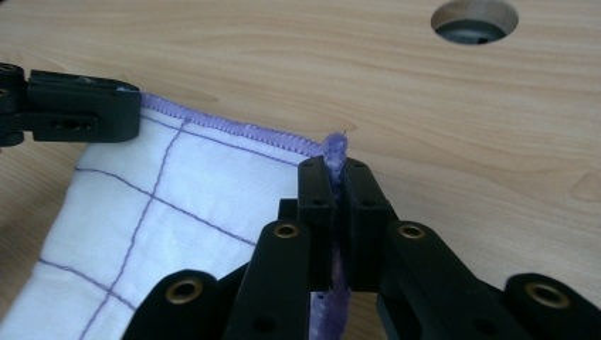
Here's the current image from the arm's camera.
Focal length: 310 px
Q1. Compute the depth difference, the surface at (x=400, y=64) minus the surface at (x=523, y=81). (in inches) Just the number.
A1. 1.0

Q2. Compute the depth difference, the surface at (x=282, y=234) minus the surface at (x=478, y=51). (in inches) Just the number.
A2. -4.4

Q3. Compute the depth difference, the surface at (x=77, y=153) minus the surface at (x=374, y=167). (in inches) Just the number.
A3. 2.3

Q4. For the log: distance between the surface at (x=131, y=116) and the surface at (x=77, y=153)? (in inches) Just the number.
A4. 4.0

